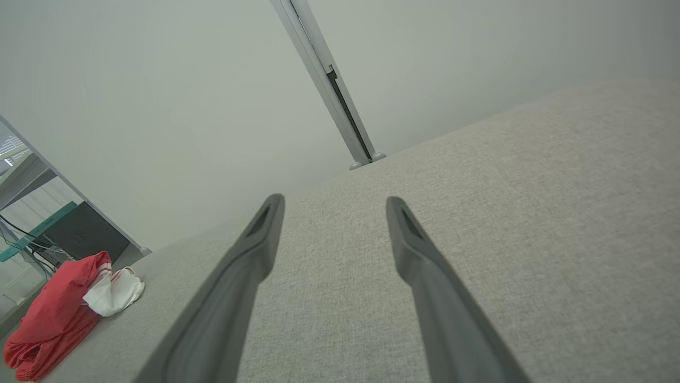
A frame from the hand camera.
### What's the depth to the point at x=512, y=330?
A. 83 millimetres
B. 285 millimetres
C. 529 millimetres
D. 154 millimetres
D.

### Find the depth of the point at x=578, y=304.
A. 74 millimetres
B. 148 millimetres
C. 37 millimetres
B.

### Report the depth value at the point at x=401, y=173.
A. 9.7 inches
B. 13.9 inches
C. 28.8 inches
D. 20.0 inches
B.

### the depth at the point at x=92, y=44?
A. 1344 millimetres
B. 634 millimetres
B.

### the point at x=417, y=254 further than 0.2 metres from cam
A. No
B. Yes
A.

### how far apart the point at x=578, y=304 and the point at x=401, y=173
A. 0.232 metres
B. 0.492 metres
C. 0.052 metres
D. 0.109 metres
A.

